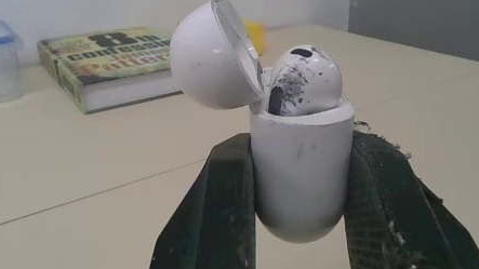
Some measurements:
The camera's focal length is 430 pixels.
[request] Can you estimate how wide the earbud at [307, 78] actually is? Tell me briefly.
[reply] 1.3 centimetres or so.
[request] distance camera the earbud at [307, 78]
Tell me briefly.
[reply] Estimated at 7.7 centimetres.
